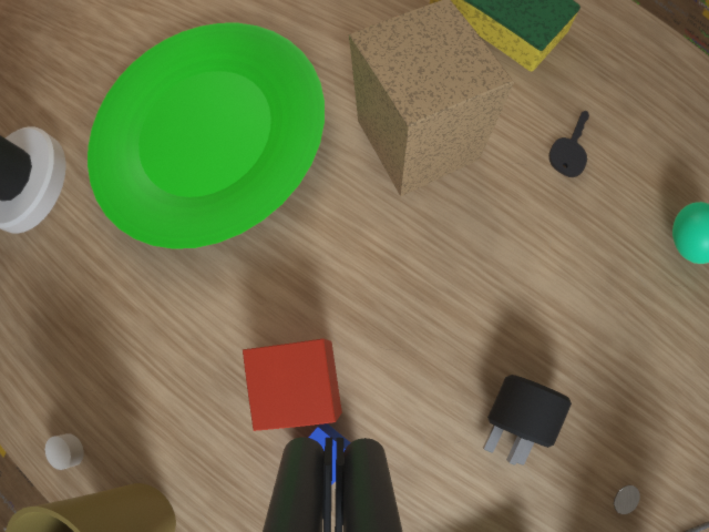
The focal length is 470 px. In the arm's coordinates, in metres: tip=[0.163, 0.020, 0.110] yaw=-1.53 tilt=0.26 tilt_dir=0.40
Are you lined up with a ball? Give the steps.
Ball: pixel (700, 233)
Going straight down, the gripper lands at: (358, 409)
Error right in the picture ≈ 0.226 m
Error up in the picture ≈ 0.104 m
Picture right, in the arm's axes = (cos(yaw), sin(yaw)) = (cos(-1.53), sin(-1.53)) = (0.041, -0.999)
Picture up, in the arm's axes = (-sin(yaw), cos(yaw)) = (0.999, 0.041)
Move = error right * picture right + error up * picture up = 0.226 * (0.041, -0.999) + 0.104 * (0.999, 0.041) = (0.113, -0.222) m
New position = tip + move = (0.163, 0.020) + (0.113, -0.222) = (0.276, -0.202) m
Length of the move = sqrt(0.113^2 + (-0.222)^2) = 0.249 m
Lined up (within 0.02 m)? 0.249 >= 0.02, so no
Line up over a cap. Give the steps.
Cap: pixel (63, 451)
Going straight down, the gripper lands at: (358, 409)
Error right in the picture ≈ -0.203 m
Error up in the picture ≈ -0.045 m
Picture right, in the arm's axes = (cos(yaw), sin(yaw)) = (cos(-1.53), sin(-1.53)) = (0.041, -0.999)
Picture up, in the arm's axes = (-sin(yaw), cos(yaw)) = (0.999, 0.041)
Move = error right * picture right + error up * picture up = -0.203 * (0.041, -0.999) + (-0.045) * (0.999, 0.041) = (-0.053, 0.201) m
New position = tip + move = (0.163, 0.020) + (-0.053, 0.201) = (0.110, 0.221) m
Length of the move = sqrt((-0.053)^2 + 0.201^2) = 0.208 m
Lined up already (within 0.02 m)? 0.208 >= 0.02, so no
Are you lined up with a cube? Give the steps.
Cube: pixel (291, 385)
Going straight down, the gripper lands at: (358, 409)
Error right in the picture ≈ -0.033 m
Error up in the picture ≈ 0.017 m
Picture right, in the arm's axes = (cos(yaw), sin(yaw)) = (cos(-1.53), sin(-1.53)) = (0.041, -0.999)
Picture up, in the arm's axes = (-sin(yaw), cos(yaw)) = (0.999, 0.041)
Move = error right * picture right + error up * picture up = -0.033 * (0.041, -0.999) + 0.017 * (0.999, 0.041) = (0.016, 0.034) m
New position = tip + move = (0.163, 0.020) + (0.016, 0.034) = (0.179, 0.054) m
Length of the move = sqrt(0.016^2 + 0.034^2) = 0.038 m
Lined up (within 0.02 m)? 0.038 >= 0.02, so no
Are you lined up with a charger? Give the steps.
Charger: pixel (526, 416)
Going straight down, the gripper lands at: (358, 409)
Error right in the picture ≈ 0.093 m
Error up in the picture ≈ -0.001 m
Picture right, in the arm's axes = (cos(yaw), sin(yaw)) = (cos(-1.53), sin(-1.53)) = (0.041, -0.999)
Picture up, in the arm's axes = (-sin(yaw), cos(yaw)) = (0.999, 0.041)
Move = error right * picture right + error up * picture up = 0.093 * (0.041, -0.999) + (-0.001) * (0.999, 0.041) = (0.003, -0.093) m
New position = tip + move = (0.163, 0.020) + (0.003, -0.093) = (0.166, -0.073) m
Length of the move = sqrt(0.003^2 + (-0.093)^2) = 0.093 m
Lined up (within 0.02 m)? 0.093 >= 0.02, so no
